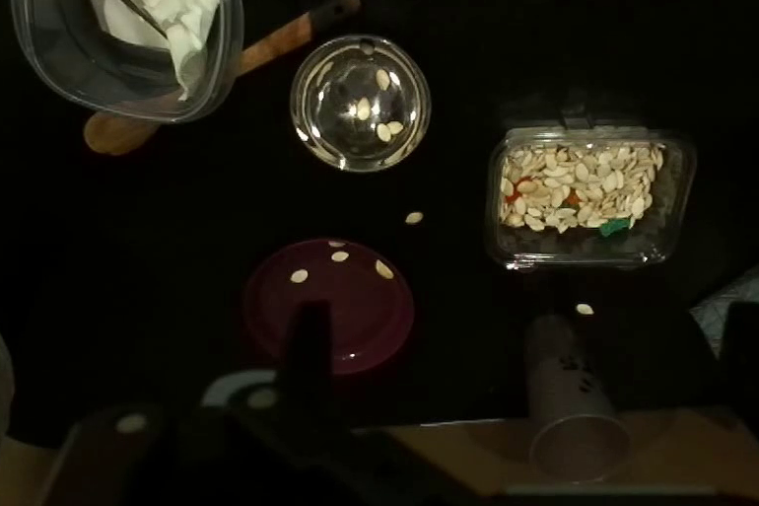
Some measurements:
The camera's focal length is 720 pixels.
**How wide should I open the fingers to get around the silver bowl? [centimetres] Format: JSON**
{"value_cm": 12.2}

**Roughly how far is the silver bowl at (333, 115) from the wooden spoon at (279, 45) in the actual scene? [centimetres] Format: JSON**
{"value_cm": 7.9}

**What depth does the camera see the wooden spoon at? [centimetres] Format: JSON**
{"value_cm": 64.4}

